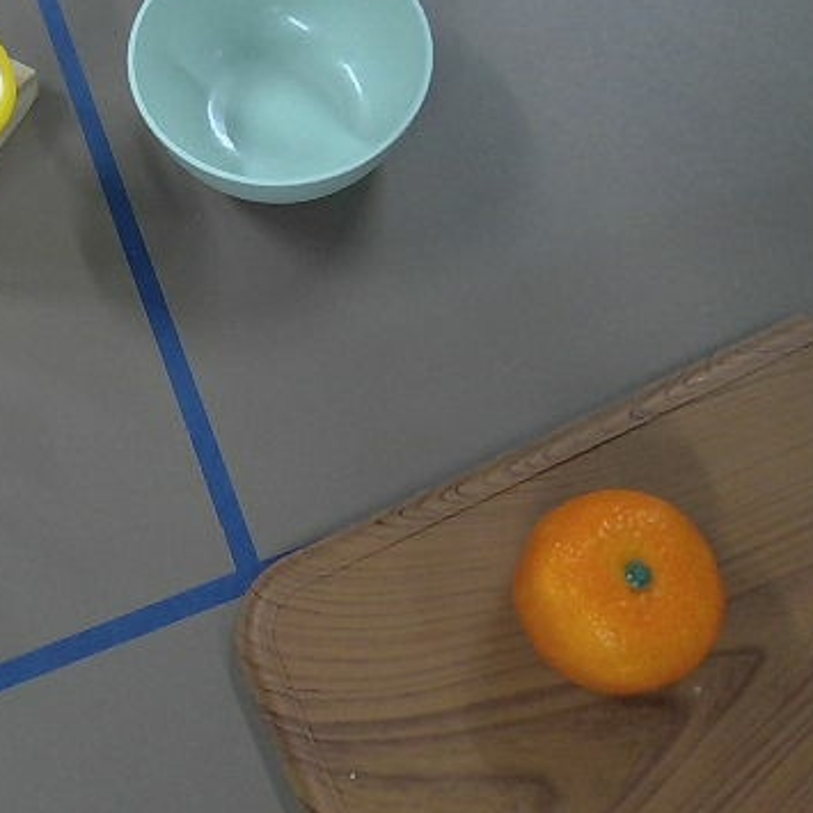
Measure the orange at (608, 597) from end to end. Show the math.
Physical size ≈ 7.0 cm
Edge pixels: (529, 637), (709, 547)
Size in the image = √((709 − 529)² + (637 − 547)²) = 201 px
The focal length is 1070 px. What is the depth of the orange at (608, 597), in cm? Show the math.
Distance = focal length × physical size / size in the image = 1070 × 7.0 / 201 = 37.3 cm
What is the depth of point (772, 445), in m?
0.43
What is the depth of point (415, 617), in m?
0.41
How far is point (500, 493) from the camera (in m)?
0.43
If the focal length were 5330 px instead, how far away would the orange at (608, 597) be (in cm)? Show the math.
Distance = focal length × physical size / size in the image = 5330 × 7.0 / 201 = 185.6 cm
